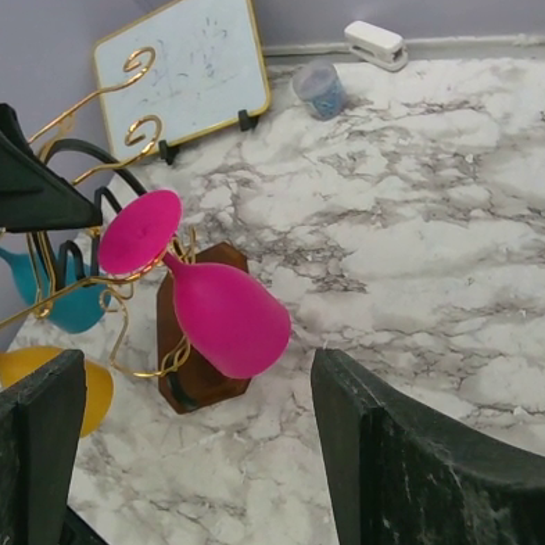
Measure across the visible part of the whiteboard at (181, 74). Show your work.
Physical size ≈ 21.0 cm
Opposite edges: (158, 10), (203, 133)
Size in pixels = √((203 - 158)² + (133 - 10)²) = 131 px
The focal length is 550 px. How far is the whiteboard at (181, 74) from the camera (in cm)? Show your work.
Depth = focal length × physical size / size in pixels = 550 × 21.0 / 131 = 88.2 cm
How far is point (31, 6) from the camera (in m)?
0.837
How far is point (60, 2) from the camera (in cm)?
86.8
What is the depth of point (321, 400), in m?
0.139
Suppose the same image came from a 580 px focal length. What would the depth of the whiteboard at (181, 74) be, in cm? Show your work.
Depth = focal length × physical size / size in pixels = 580 × 21.0 / 131 = 93.0 cm
